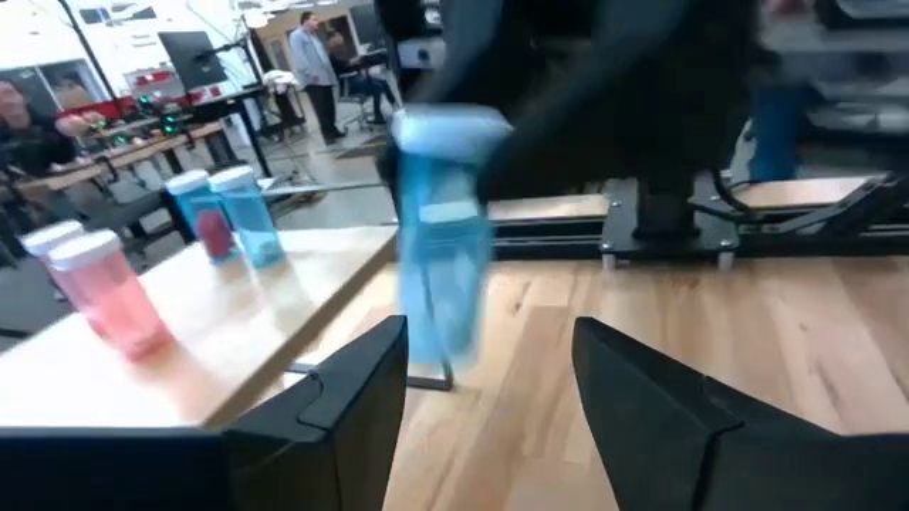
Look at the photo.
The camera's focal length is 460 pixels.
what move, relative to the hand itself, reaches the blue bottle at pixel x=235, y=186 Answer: Left 0.148 m; up 0.001 m; forward 0.184 m
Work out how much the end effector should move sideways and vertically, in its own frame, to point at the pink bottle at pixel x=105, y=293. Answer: Left 0.178 m; down 0.034 m
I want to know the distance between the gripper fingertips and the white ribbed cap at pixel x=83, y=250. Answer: 0.209 m
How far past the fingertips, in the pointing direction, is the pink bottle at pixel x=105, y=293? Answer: 0.102 m
